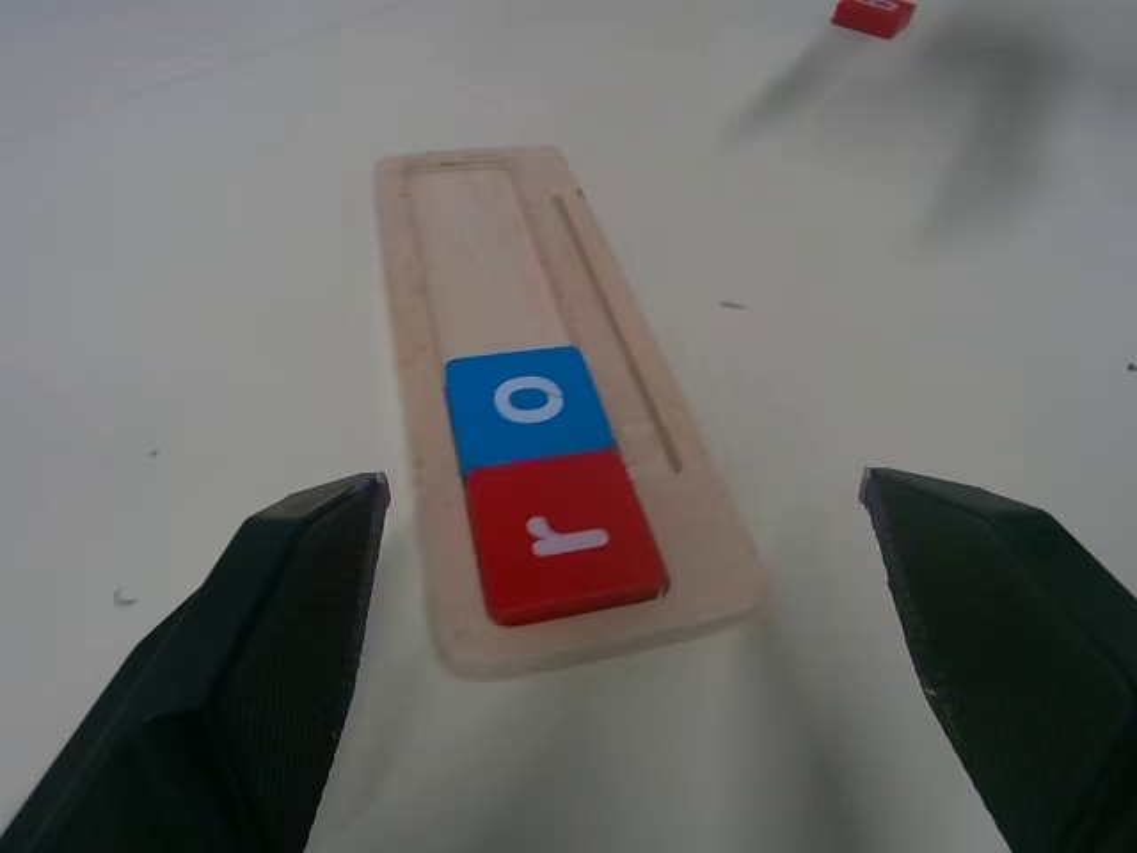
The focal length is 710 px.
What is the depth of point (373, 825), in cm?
9.7
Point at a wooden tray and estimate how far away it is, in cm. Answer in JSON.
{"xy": [500, 262], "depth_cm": 18.5}
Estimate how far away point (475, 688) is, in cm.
11.2
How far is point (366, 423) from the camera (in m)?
0.147
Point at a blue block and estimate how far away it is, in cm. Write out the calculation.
Pixel: (526, 404)
Opposite edges: (452, 419), (595, 392)
Apparent span = √((595 − 452)² + (419 − 392)²) = 146 px
Real span ≈ 2.9 cm
Distance = focal length × real span ÷ apparent span = 710 × 2.9 ÷ 146 = 14.1 cm
